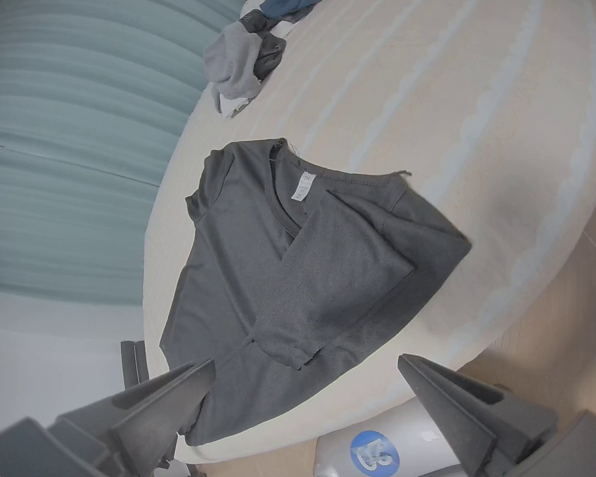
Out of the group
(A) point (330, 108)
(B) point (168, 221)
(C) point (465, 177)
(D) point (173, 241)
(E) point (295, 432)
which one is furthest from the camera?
(B) point (168, 221)

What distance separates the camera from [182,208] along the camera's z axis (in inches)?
21.97

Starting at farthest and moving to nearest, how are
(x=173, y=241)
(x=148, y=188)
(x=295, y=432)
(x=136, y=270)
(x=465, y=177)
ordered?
(x=136, y=270) > (x=148, y=188) > (x=173, y=241) > (x=295, y=432) > (x=465, y=177)

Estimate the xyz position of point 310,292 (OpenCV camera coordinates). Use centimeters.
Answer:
(1.0, 4.5, 16.3)

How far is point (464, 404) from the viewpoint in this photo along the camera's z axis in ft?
0.12

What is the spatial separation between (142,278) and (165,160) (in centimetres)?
134.0

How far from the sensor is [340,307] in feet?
0.48

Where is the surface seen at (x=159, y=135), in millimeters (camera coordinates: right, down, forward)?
(-982, -752, 1196)

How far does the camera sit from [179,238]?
51.6 cm

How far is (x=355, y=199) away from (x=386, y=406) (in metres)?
0.17

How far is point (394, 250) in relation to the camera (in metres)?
0.13

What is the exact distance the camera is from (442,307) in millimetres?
102

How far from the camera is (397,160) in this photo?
142mm

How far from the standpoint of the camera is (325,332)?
14.8cm

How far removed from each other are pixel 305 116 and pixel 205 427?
0.55 metres

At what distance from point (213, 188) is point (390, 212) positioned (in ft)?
1.09

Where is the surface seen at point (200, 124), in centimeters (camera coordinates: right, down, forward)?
(-38.6, -45.9, 70.5)

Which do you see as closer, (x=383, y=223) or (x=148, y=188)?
(x=383, y=223)

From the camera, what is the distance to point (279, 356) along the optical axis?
0.17 metres

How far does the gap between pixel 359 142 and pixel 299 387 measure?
0.23 m

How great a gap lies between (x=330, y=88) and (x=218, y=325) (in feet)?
1.16

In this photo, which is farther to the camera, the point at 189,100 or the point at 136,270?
the point at 136,270

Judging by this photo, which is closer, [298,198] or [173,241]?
[298,198]
